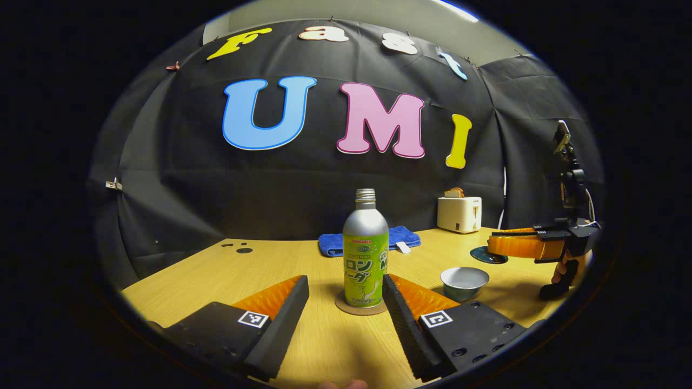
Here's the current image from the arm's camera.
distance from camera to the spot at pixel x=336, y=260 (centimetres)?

Around 40.9 centimetres

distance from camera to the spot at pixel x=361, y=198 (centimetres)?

Around 22.6 centimetres

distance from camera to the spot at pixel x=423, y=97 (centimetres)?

Around 61.0 centimetres

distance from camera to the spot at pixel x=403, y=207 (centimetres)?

Around 65.9 centimetres

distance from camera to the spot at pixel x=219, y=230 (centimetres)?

Around 50.2 centimetres

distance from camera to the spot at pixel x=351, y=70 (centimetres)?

Around 50.6 centimetres

